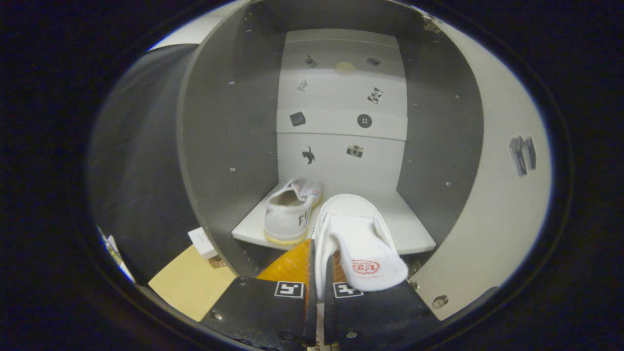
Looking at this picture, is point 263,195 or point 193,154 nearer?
point 193,154

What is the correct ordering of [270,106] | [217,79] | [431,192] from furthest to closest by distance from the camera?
1. [270,106]
2. [431,192]
3. [217,79]

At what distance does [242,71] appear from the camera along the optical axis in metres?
0.19

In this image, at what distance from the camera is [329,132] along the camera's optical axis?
373 millimetres

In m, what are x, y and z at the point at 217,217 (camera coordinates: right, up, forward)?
(-0.154, -0.072, 0.200)

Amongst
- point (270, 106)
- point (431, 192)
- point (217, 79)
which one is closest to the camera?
point (217, 79)

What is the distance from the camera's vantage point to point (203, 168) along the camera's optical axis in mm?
171

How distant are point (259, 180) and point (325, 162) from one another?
6.78 inches

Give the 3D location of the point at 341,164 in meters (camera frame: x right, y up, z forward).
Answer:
(0.062, 0.037, 0.397)

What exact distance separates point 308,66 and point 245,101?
22.8 centimetres

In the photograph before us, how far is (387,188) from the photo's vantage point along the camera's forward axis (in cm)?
39.9

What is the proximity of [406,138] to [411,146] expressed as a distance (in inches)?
1.55

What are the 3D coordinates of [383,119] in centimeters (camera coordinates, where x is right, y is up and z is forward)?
(16.7, 16.6, 34.3)

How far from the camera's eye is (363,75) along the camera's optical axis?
1.016ft

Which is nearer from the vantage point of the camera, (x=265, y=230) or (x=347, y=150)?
(x=265, y=230)

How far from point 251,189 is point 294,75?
1.160 ft

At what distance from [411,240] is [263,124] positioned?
1.289 feet

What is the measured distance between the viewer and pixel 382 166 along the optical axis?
0.38m

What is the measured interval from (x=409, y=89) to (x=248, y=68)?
15.00 inches

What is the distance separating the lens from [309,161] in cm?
40.6

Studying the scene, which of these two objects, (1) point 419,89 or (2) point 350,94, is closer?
(1) point 419,89

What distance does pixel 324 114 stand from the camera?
0.36 meters

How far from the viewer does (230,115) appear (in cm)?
20.9
